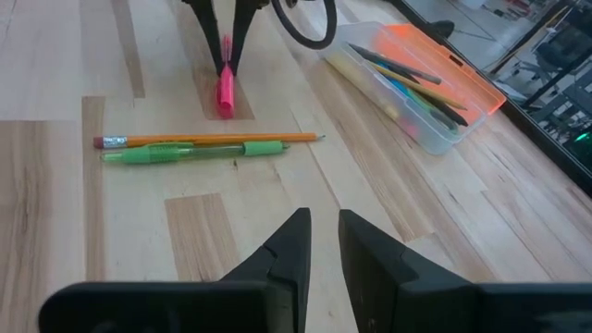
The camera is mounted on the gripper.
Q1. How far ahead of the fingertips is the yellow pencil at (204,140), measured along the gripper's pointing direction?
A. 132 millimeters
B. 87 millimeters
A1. A.

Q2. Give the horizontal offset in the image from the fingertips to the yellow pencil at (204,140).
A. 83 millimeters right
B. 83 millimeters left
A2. B.

